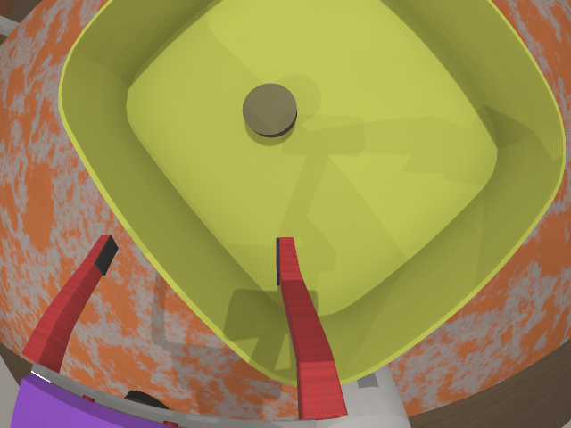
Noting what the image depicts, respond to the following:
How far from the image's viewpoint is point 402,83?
0.182m

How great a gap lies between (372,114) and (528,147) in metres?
0.148

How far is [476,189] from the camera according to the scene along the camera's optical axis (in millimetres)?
191

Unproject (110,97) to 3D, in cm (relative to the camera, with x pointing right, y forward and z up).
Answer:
(-16.1, 17.4, 10.8)

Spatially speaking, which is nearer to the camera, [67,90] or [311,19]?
[67,90]

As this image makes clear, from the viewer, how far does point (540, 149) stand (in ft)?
0.407

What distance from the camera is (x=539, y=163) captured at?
0.413 feet

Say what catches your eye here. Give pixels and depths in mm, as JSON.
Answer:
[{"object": "cap", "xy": [269, 110], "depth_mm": 178}, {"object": "bin", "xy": [353, 177], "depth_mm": 199}]

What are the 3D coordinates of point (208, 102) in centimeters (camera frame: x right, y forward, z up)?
(-6.6, 19.6, 9.6)

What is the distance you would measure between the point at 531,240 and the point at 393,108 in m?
0.234

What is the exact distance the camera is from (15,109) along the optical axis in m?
0.212

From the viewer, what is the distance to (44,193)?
0.228 m

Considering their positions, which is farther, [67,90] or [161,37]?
[161,37]

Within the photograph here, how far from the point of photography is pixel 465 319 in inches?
8.51

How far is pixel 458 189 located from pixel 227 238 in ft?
0.704

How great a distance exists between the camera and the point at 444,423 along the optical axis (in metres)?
0.989

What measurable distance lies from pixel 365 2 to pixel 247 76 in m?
0.138

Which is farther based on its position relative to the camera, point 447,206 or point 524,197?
point 447,206
